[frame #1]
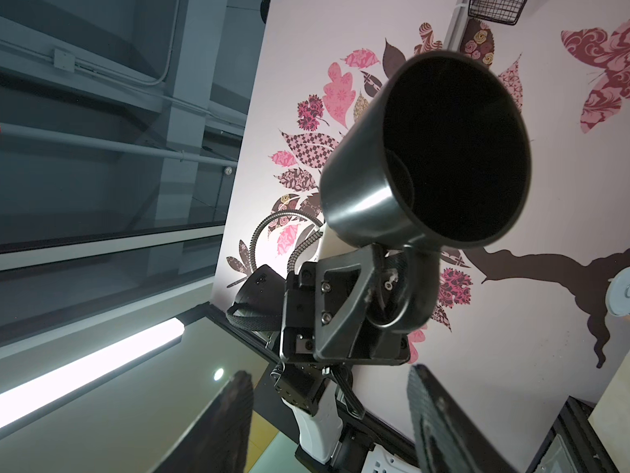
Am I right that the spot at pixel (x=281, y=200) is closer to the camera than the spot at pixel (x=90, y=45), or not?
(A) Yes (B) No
(A) Yes
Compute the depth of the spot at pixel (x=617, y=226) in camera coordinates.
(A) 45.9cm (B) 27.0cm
(A) 45.9cm
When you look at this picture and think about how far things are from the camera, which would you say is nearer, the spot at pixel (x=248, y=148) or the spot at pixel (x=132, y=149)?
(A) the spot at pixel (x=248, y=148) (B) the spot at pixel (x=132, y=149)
(A) the spot at pixel (x=248, y=148)
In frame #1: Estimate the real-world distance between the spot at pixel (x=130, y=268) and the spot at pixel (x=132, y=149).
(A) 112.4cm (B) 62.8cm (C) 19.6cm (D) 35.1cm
(A) 112.4cm
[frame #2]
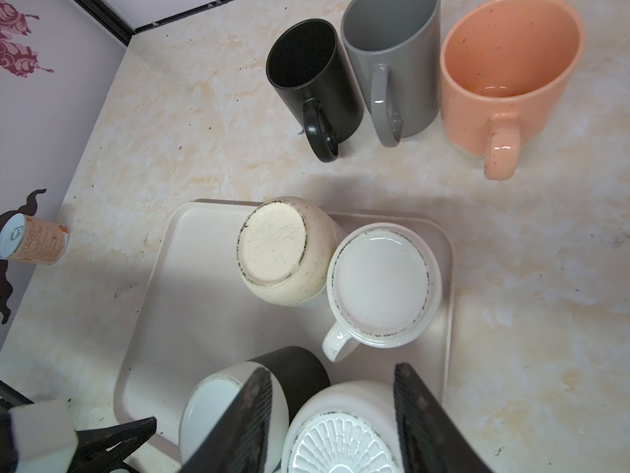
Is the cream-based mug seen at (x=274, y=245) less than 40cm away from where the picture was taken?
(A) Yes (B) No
(A) Yes
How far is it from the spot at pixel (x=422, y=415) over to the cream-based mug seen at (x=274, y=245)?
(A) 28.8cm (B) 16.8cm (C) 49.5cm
(B) 16.8cm
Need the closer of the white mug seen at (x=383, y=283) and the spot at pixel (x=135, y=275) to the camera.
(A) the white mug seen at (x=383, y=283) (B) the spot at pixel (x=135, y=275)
(A) the white mug seen at (x=383, y=283)
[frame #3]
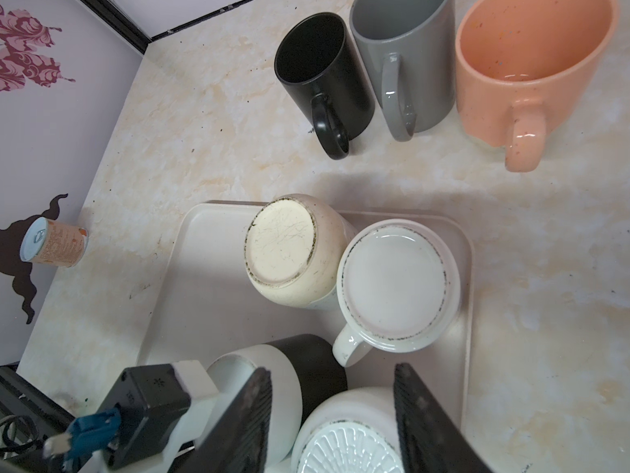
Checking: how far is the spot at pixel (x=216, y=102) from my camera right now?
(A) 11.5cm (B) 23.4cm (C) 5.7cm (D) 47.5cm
(D) 47.5cm
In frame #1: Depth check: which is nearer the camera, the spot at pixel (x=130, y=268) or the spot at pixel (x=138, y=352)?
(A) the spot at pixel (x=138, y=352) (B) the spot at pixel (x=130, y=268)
(A) the spot at pixel (x=138, y=352)
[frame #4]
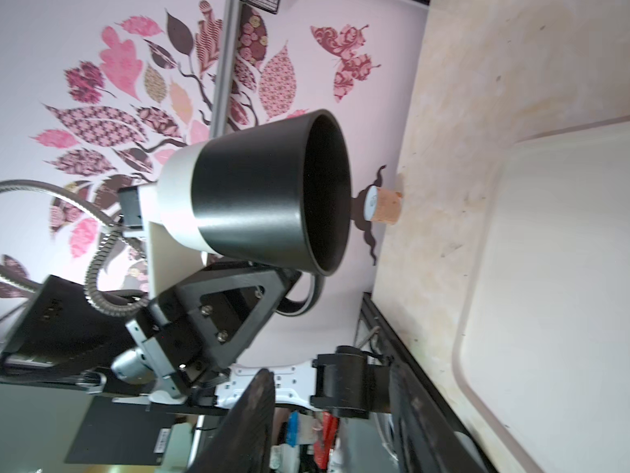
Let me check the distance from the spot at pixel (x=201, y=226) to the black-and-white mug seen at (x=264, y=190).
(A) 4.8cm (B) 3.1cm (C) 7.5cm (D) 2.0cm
(A) 4.8cm
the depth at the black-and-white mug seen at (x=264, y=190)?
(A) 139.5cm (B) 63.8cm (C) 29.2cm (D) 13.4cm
(D) 13.4cm
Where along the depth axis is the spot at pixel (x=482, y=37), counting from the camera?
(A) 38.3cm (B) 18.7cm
(A) 38.3cm
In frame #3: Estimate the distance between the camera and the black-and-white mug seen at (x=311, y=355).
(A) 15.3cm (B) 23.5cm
(B) 23.5cm
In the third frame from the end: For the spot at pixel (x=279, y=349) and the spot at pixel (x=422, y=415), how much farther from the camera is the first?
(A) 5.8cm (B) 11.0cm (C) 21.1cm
(C) 21.1cm
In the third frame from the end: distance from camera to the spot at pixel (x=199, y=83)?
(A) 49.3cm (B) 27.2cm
(A) 49.3cm
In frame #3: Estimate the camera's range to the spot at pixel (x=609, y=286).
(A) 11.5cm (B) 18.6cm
(B) 18.6cm
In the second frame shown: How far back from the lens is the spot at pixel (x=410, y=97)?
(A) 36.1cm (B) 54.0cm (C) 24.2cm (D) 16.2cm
(C) 24.2cm
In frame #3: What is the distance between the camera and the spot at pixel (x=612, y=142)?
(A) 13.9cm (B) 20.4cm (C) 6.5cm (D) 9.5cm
(B) 20.4cm
